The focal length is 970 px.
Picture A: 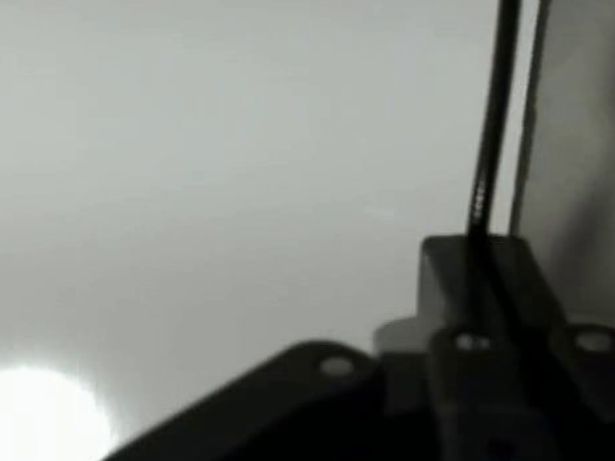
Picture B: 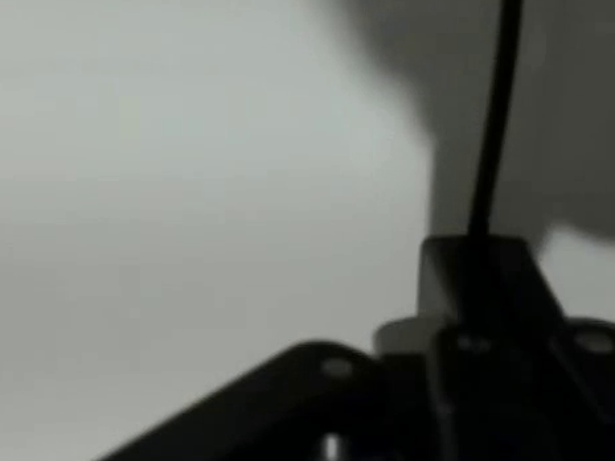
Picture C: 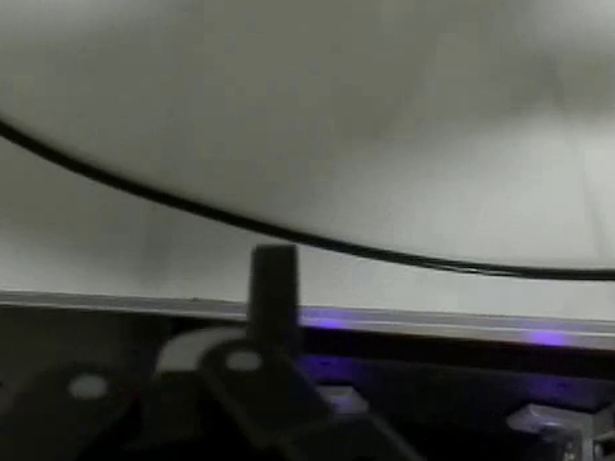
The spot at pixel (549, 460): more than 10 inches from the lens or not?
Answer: Yep.
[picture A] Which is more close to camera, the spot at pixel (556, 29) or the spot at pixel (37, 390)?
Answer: The spot at pixel (556, 29).
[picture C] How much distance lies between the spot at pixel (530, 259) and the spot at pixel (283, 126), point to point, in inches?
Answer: About 4.5 inches.
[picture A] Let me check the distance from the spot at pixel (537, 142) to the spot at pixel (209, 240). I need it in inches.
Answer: About 3.4 inches.
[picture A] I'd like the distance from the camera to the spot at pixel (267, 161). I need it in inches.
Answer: About 9.7 inches.
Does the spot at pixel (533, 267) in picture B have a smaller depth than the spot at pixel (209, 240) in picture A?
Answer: Yep.
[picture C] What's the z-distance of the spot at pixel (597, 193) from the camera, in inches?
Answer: About 11.9 inches.
